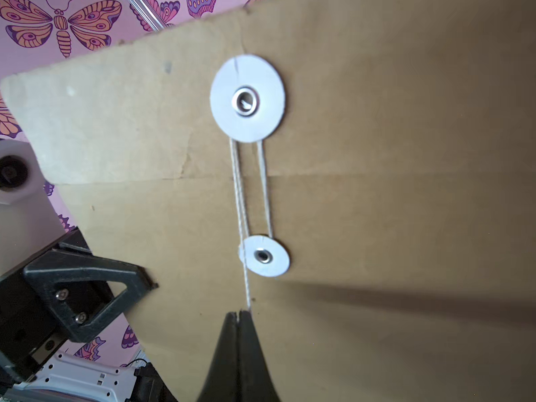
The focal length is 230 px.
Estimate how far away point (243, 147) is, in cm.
8.0
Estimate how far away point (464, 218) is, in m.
0.066
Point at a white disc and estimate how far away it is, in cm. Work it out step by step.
Pixel: (246, 71)
Opposite edges: (210, 98), (284, 98)
Size in pixels = 284 - 210 = 74 px
Real size ≈ 2.4 cm
Depth = focal length · real size / size in pixels = 230 · 2.4 / 74 = 7.5 cm
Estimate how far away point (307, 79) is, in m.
0.064
